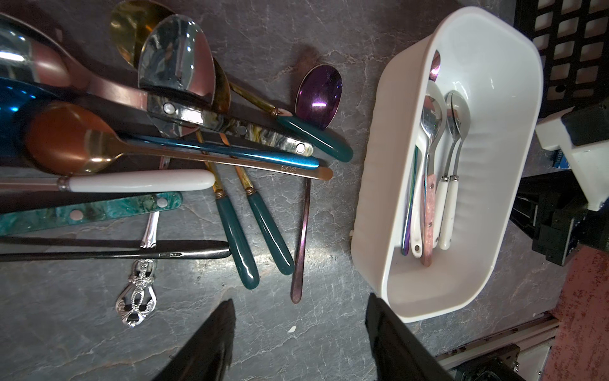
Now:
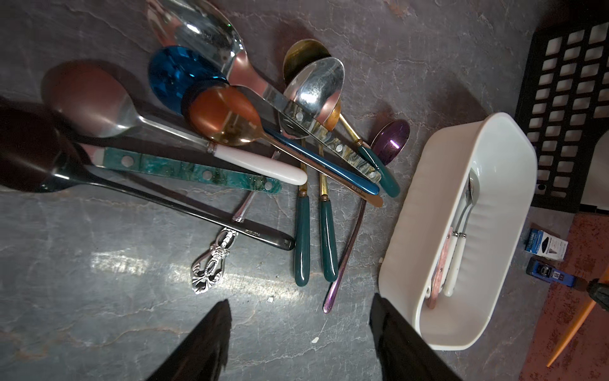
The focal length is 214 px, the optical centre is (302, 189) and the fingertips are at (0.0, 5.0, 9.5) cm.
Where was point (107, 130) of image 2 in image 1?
out of view
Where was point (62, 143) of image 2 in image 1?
out of view
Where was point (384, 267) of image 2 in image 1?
[354, 242]
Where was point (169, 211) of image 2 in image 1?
[61, 260]
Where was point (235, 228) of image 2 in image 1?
[148, 255]
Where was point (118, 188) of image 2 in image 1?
out of view
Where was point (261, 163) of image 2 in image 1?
[142, 179]
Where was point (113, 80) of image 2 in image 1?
out of view
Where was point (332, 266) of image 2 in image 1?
[284, 259]
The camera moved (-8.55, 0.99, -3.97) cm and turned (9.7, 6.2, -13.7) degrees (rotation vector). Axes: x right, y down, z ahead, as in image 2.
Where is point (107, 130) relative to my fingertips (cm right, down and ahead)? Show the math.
Same point in image 1: out of view, so can't triangulate
Estimated depth ≈ 12.7 cm
Right of the camera ≈ -11.6 cm
Down from the camera ≈ -3.3 cm
From the fingertips = (right, down, depth) - fingertips = (-11.6, -3.3, 12.7) - (0.0, 5.0, 9.5) = (-11.6, -8.3, 3.2) cm
Between the fingers? no
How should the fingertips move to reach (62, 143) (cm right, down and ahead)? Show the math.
Same point in image 1: out of view, so can't triangulate
Estimated depth ≈ 12.0 cm
Right of the camera ≈ -13.6 cm
Down from the camera ≈ -2.4 cm
From the fingertips = (right, down, depth) - fingertips = (-13.6, -2.4, 12.0) - (0.0, 5.0, 9.5) = (-13.6, -7.4, 2.5) cm
Between the fingers? no
